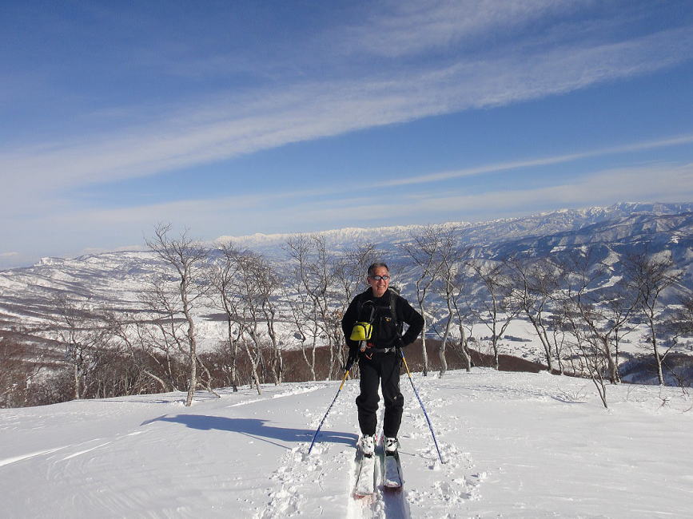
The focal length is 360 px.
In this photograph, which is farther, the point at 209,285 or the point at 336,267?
the point at 336,267

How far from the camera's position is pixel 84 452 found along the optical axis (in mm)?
5527

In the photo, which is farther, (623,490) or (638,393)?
(638,393)

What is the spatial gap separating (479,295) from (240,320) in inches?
1133

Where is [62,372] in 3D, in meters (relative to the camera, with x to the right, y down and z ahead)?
(-30.44, 12.13, 39.00)

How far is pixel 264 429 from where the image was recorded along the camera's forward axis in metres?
6.27

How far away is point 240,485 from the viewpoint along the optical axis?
12.9 feet

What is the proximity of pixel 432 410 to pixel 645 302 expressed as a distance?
72.9ft

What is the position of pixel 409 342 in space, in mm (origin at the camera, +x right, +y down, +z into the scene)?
(830, 1088, 4781)

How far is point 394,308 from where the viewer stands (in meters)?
4.84

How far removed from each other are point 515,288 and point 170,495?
30206 millimetres

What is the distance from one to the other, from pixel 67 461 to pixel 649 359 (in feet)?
142

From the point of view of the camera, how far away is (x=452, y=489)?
3.71m

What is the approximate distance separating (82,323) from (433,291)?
2973 centimetres

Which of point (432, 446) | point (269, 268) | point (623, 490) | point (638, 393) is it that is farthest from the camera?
point (269, 268)

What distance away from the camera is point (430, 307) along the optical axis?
99.4 ft

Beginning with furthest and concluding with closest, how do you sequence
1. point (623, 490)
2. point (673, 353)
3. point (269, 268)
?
point (673, 353)
point (269, 268)
point (623, 490)

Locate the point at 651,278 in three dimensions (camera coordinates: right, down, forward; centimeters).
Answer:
(1763, 109, 2105)

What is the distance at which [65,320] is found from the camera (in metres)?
29.9

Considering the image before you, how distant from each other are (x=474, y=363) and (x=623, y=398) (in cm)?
3230

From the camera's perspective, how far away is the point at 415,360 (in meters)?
44.4

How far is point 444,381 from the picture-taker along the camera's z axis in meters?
15.5

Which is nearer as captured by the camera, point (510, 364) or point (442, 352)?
point (442, 352)
